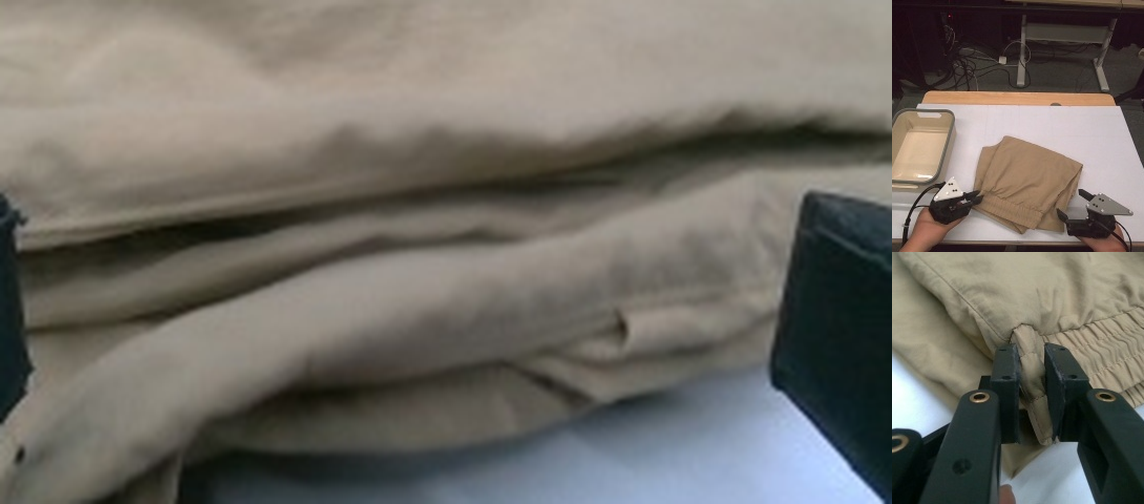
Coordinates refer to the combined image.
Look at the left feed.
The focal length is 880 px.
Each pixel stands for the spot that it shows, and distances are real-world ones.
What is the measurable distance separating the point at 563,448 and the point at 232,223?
6.9 cm

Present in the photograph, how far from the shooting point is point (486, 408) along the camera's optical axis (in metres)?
0.143

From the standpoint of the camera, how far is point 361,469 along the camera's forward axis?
130mm

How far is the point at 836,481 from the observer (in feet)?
0.478

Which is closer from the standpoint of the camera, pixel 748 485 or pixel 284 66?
pixel 748 485

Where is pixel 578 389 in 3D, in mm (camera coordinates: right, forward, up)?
(21, 148, -22)

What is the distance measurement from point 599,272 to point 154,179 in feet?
0.251

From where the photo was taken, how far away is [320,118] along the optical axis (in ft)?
0.502

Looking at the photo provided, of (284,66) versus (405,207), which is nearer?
(405,207)

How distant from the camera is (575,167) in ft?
0.555

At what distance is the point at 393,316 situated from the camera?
0.132 m

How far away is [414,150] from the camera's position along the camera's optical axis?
0.509 feet

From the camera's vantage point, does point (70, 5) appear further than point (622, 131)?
Yes

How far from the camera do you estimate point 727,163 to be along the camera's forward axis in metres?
0.177

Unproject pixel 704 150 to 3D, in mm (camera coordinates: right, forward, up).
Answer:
(49, 177, 20)

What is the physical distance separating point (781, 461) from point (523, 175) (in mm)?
63

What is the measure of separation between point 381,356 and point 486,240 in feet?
0.124
